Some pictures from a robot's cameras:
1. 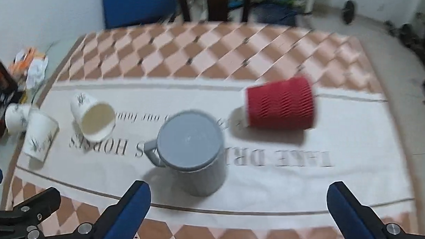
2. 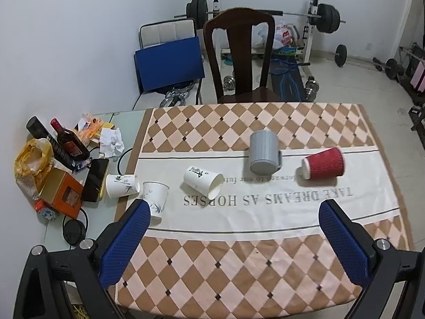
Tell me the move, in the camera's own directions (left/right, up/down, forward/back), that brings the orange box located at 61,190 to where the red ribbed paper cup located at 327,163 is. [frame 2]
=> 738 millimeters to the right / 81 millimeters up / 85 millimeters forward
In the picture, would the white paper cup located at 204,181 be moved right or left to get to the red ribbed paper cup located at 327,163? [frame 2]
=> right
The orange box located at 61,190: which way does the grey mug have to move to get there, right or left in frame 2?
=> left
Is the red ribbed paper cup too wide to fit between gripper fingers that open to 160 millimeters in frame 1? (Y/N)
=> N
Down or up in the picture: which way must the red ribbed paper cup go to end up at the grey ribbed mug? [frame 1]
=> down
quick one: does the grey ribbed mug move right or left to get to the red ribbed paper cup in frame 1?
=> right
